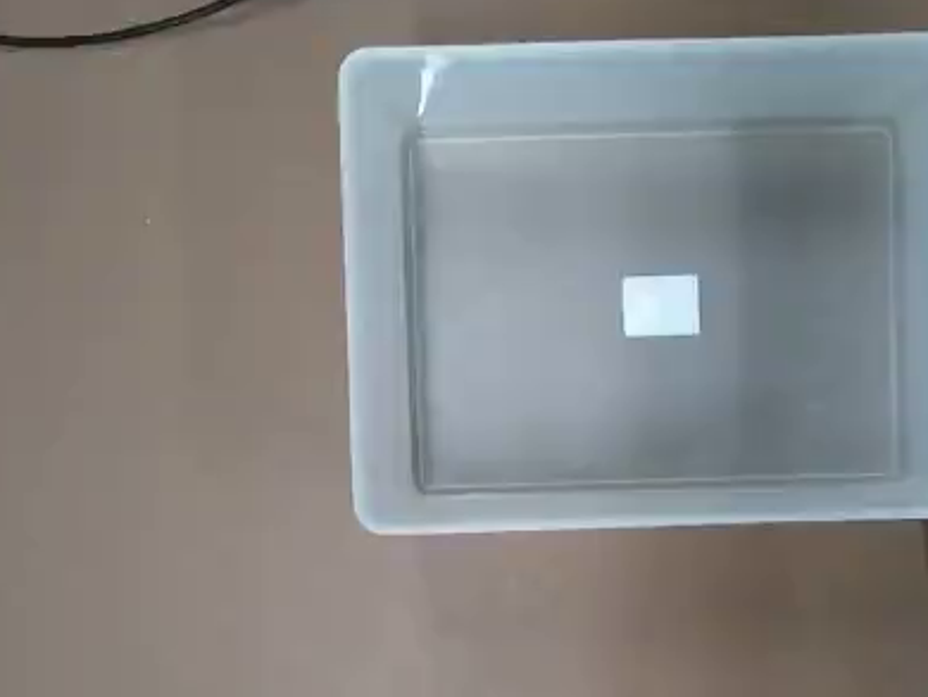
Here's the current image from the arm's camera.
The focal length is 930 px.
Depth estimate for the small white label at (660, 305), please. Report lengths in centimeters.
56.2 centimeters
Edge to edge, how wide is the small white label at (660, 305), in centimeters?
4.6 centimeters
